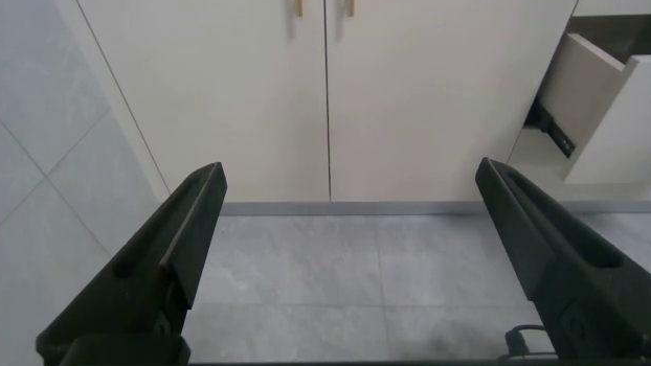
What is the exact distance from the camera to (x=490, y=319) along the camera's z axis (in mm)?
748

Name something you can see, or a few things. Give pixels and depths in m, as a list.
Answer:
- floor [329, 277]: 0.856 m
- cabinet doors [333, 87]: 0.650 m

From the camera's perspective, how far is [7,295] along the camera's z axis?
0.45 metres

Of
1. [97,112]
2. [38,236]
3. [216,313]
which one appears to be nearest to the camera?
[38,236]

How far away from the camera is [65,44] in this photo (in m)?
0.56

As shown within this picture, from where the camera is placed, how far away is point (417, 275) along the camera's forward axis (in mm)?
841

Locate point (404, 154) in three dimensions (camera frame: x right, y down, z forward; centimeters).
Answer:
(18.1, -6.6, 77.3)

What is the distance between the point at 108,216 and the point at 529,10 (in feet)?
2.79

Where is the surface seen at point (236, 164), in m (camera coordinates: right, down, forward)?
(-0.210, -0.043, 0.795)

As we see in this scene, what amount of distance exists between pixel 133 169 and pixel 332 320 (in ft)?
1.85

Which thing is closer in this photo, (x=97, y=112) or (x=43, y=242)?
(x=43, y=242)

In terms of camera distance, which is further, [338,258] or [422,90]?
[338,258]

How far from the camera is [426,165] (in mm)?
796

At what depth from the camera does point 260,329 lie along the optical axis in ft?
2.49

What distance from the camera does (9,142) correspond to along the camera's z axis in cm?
45.5

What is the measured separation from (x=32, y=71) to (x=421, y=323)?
33.32 inches

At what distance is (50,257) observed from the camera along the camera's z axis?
519 mm

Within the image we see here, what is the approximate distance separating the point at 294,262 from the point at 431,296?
355 mm
